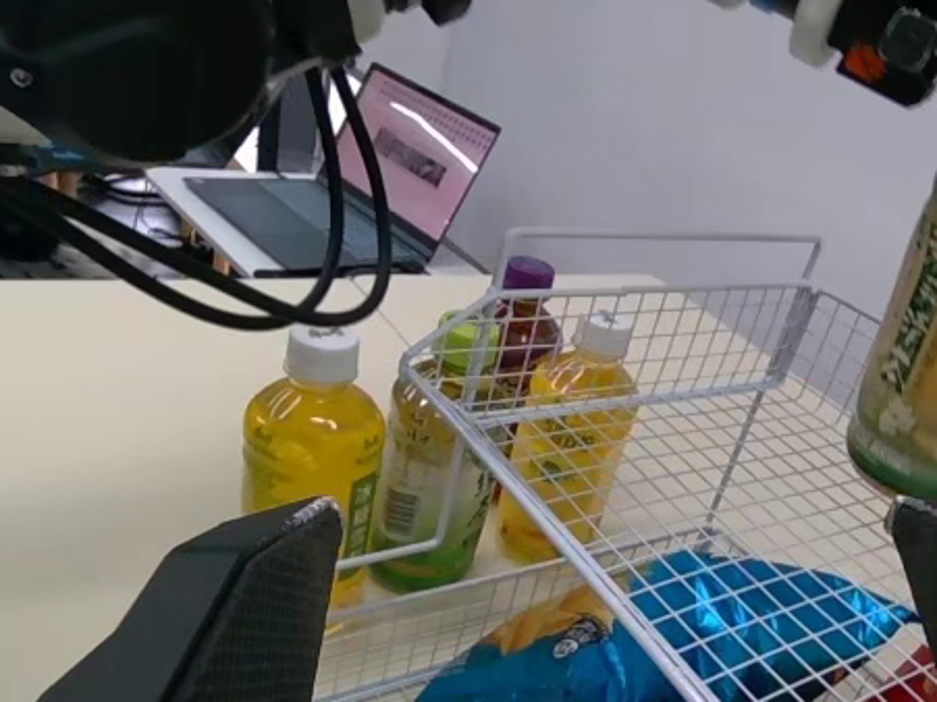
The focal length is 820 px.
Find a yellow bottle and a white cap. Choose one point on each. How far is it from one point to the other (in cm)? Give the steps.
Yellow bottle: at (312, 424), depth ~ 36.7 cm
White cap: at (320, 356), depth ~ 36.1 cm
Offset in the image plane ~ 3.1 cm
Depth offset = 36.7 - 36.1 = 0.6 cm
Distance = sqrt(offset in the image plane**2 + depth offset**2) = sqrt(3.1**2 + 0.6**2) = 3.2 cm
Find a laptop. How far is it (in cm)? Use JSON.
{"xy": [433, 144], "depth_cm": 117.1}
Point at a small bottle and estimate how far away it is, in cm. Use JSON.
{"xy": [418, 455], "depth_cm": 41.8}
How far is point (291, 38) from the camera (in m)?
0.240
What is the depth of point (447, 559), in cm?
46.0
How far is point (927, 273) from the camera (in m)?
0.237
